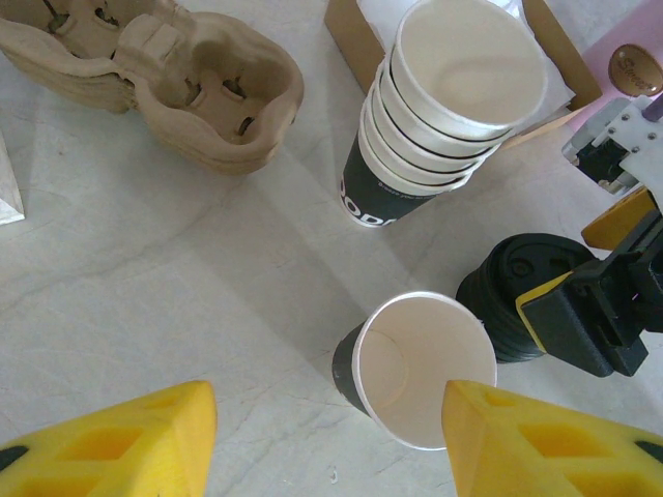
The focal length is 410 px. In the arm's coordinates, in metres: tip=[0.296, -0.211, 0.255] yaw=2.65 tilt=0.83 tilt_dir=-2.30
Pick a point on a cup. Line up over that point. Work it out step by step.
Cup: pixel (420, 362)
Where the gripper would land: (247, 399)
Offset right in the picture ≈ 0.128 m
Offset up in the picture ≈ 0.026 m
Picture right, in the arm's axes = (cos(yaw), sin(yaw)) = (cos(2.65), sin(2.65)) = (-0.882, 0.472)
Picture up, in the arm's axes = (-sin(yaw), cos(yaw)) = (-0.472, -0.882)
Move = offset right · picture right + offset up · picture up = 0.128 · (-0.882, 0.472) + 0.026 · (-0.472, -0.882) = (-0.125, 0.037) m
New position = tip + move = (0.296, -0.211) + (-0.125, 0.037) = (0.171, -0.174) m
Length of the move = √((-0.125)² + 0.037²) = 0.130 m
Lined up already (within 0.02 m)? 0.130 ≥ 0.02, so no
